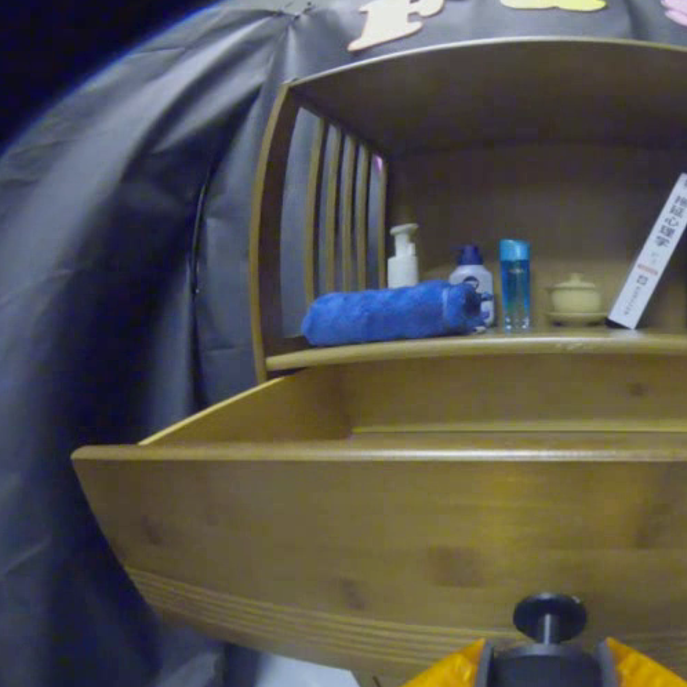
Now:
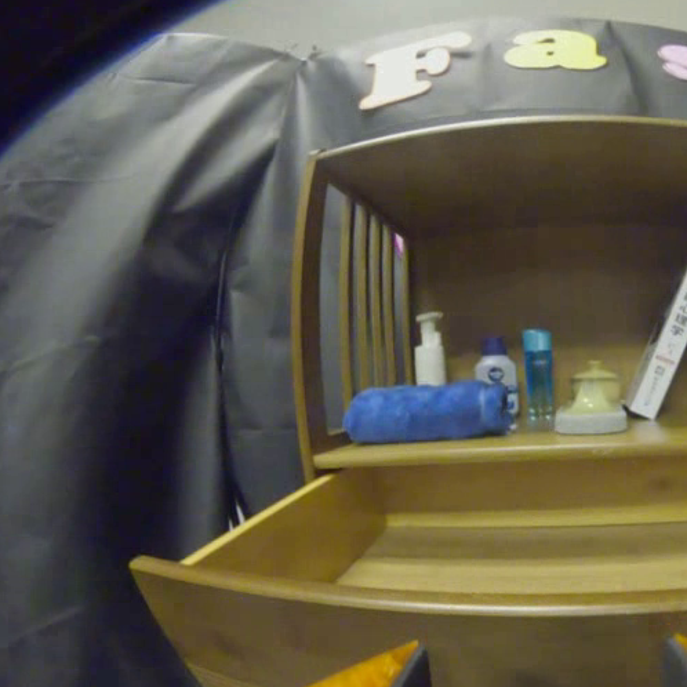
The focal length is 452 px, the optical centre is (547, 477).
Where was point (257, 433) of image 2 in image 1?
[225, 355]
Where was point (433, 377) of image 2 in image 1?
[403, 285]
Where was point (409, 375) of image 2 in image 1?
[379, 286]
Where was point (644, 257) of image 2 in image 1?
[633, 181]
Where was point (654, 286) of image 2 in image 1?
[642, 208]
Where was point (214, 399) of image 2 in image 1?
[186, 325]
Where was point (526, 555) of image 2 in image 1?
hidden
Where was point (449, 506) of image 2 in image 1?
[410, 415]
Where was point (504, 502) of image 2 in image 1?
[468, 410]
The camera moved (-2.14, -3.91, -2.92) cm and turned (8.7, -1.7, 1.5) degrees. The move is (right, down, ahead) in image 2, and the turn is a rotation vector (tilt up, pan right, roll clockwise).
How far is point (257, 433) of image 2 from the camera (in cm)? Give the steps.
Match in image 1: (225, 355)
Lens distortion: too large to triangulate
Estimated depth ≈ 68.5 cm
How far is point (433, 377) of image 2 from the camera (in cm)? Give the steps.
Match in image 1: (403, 285)
Lens distortion: too large to triangulate
Estimated depth ≈ 62.7 cm
